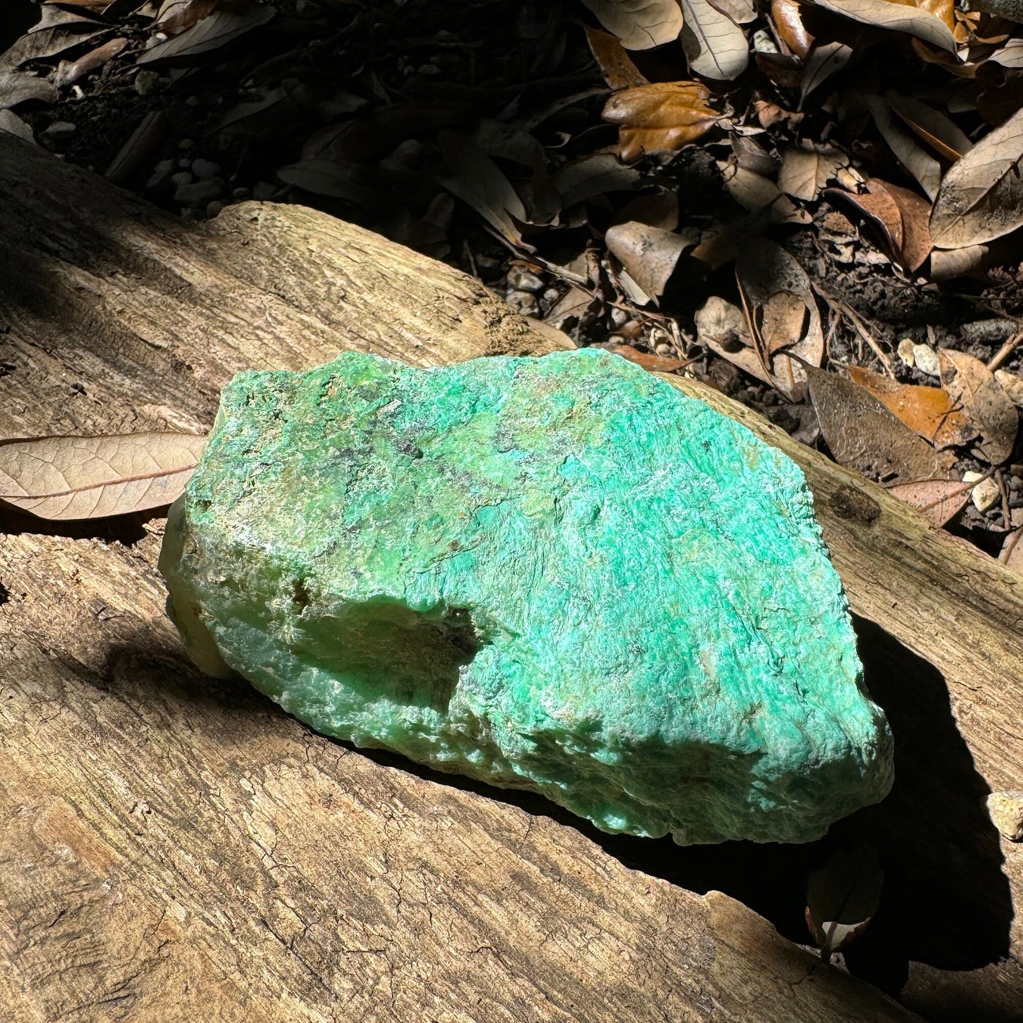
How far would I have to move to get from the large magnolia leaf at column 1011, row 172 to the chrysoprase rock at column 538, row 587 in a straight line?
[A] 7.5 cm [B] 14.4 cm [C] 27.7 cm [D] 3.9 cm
[C] 27.7 cm

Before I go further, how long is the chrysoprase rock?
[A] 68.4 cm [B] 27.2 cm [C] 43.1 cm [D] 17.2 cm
[D] 17.2 cm

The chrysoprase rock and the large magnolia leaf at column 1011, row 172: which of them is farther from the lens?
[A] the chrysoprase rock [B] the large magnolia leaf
[B] the large magnolia leaf

